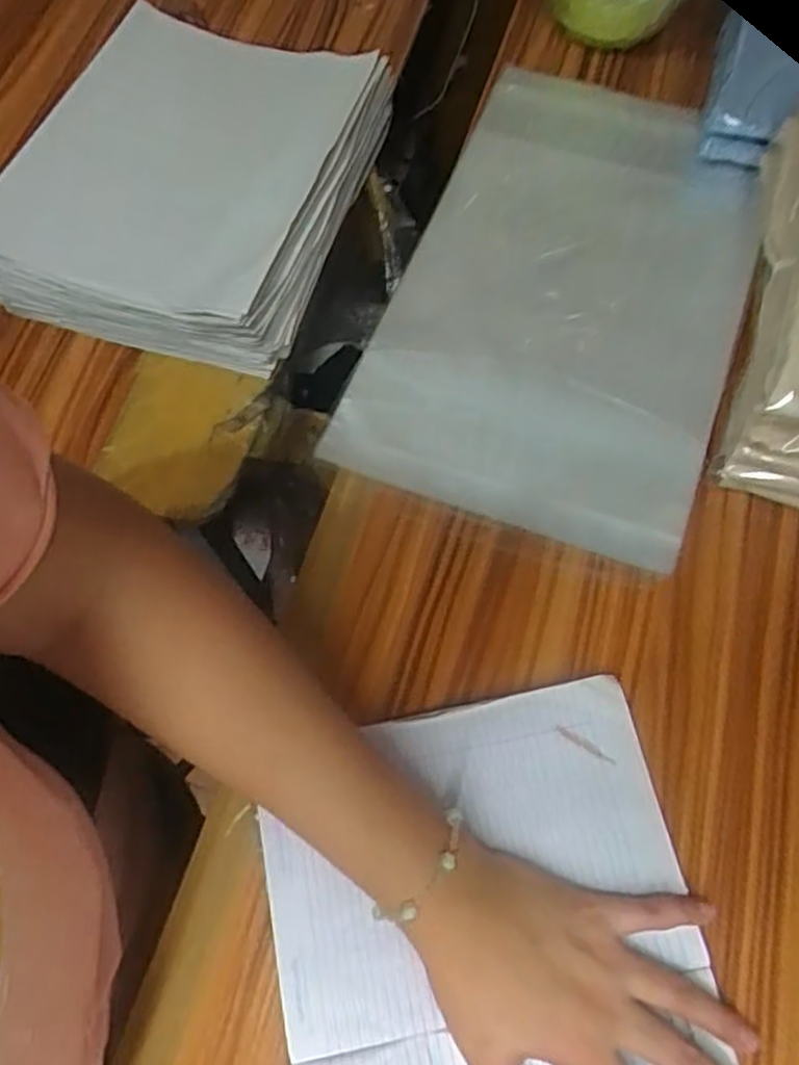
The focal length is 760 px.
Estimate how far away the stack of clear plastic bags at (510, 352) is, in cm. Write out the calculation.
Edges: (632, 95), (490, 519)
Actual size ≈ 30.9 cm
Size in pixels = √((632 - 490)² + (519 - 95)²) = 447 px
Depth = focal length × actual size / size in pixels = 760 × 30.9 / 447 = 52.5 cm
